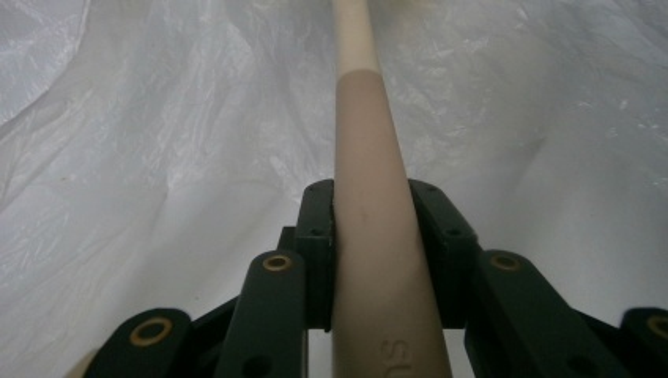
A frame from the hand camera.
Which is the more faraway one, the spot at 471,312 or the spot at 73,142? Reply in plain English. It's the spot at 73,142.
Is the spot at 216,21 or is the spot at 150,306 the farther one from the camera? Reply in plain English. That's the spot at 216,21.
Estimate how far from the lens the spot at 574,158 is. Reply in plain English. It's roughly 7.4 in from the lens.
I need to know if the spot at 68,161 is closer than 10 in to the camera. Yes.
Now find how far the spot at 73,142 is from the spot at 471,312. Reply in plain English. It comes to 8.6 in.
